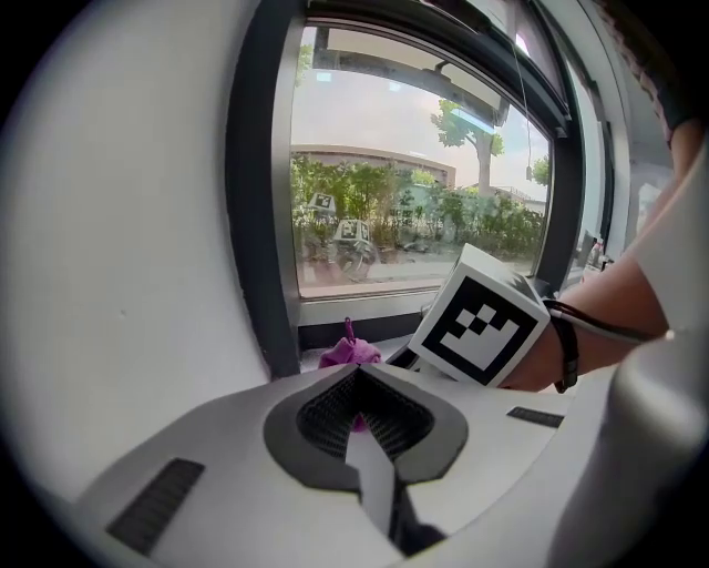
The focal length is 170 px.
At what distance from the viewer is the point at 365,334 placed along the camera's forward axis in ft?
0.908

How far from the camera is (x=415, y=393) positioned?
6.3cm

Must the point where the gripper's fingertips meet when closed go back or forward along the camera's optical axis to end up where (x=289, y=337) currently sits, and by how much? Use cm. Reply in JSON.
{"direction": "forward", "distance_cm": 8.1}

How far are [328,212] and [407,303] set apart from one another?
22.5 cm

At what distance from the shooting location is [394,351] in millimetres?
272

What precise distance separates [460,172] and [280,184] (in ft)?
1.255

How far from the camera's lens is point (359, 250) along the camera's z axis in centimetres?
32.8

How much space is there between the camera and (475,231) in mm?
373

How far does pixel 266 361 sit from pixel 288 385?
0.163 m

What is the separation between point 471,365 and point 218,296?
7.39 inches

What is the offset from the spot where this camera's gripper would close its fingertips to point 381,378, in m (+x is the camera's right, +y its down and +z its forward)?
(0.006, -0.003, -0.029)

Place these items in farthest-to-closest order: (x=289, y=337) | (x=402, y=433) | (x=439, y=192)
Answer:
1. (x=439, y=192)
2. (x=289, y=337)
3. (x=402, y=433)

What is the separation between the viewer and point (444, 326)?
93 millimetres

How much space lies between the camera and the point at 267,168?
11.7 centimetres

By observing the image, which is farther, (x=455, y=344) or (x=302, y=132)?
(x=302, y=132)

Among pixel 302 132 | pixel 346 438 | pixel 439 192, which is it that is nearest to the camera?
pixel 346 438

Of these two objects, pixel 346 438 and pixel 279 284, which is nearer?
pixel 346 438

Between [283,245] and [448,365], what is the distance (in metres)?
0.187

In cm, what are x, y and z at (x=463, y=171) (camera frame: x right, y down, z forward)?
(25.0, -25.9, 30.7)

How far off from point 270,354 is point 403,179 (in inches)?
14.70

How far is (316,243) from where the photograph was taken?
30.1cm

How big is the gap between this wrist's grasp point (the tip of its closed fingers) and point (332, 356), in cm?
5.1

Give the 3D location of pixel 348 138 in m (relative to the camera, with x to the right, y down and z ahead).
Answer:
(-0.013, -0.258, 0.243)

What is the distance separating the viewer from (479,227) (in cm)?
37.2

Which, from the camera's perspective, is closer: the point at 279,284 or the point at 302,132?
the point at 279,284

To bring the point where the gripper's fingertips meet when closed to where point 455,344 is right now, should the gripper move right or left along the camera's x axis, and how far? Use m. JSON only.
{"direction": "right", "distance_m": 0.053}

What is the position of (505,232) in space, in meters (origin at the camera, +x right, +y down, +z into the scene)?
(0.458, -0.155, 0.399)
